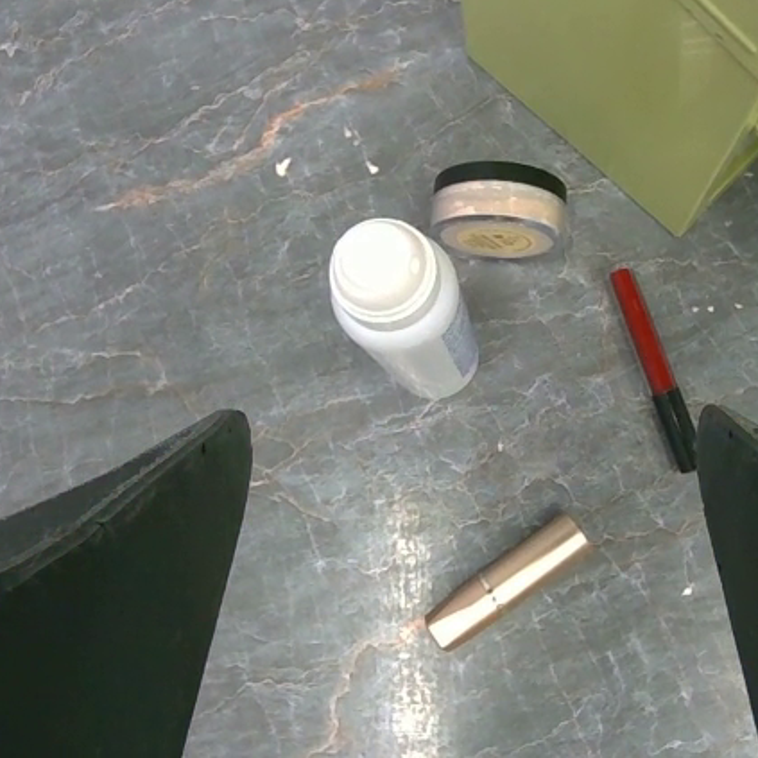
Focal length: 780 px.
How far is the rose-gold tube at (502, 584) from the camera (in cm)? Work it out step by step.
Physical span ~ 7.9 cm
Edges: (432, 636), (579, 527)
Apparent span = sqrt((579 - 432)**2 + (636 - 527)**2) = 183 px
Distance = focal length * physical span / apparent span = 780 * 7.9 / 183 = 33.7 cm
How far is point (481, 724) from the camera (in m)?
0.342
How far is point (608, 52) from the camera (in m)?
0.299
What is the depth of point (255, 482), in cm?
37.1
